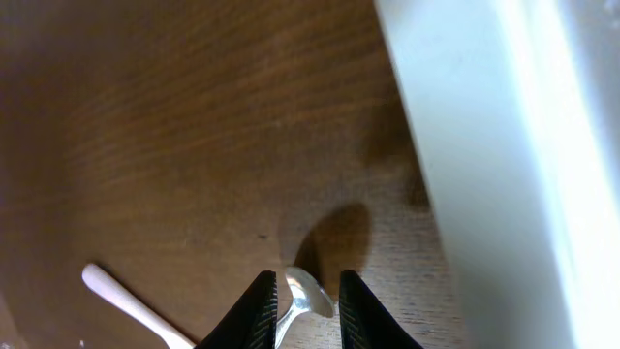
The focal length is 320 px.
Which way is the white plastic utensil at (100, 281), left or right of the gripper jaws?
left
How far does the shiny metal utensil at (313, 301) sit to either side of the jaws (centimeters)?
0.2 right
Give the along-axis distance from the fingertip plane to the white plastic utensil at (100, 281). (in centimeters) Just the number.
10.6
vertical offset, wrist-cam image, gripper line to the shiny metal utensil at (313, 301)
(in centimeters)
3.5 down
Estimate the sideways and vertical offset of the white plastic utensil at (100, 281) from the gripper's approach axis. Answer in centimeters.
15.9 left, then 10.5 down
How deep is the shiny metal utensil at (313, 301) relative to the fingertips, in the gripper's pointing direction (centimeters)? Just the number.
2.6
